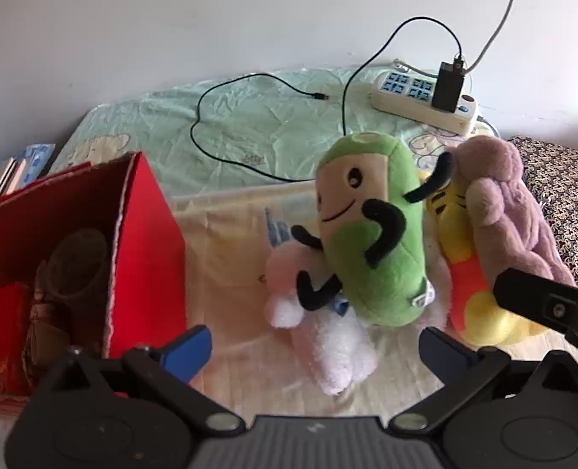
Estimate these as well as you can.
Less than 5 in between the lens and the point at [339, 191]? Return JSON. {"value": false}
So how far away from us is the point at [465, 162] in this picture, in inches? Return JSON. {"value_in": 8.7}
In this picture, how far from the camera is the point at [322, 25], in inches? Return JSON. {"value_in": 18.8}
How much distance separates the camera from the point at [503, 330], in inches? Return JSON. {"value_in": 7.5}
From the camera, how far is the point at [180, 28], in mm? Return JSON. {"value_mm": 465}
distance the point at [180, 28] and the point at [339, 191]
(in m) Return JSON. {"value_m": 0.496}
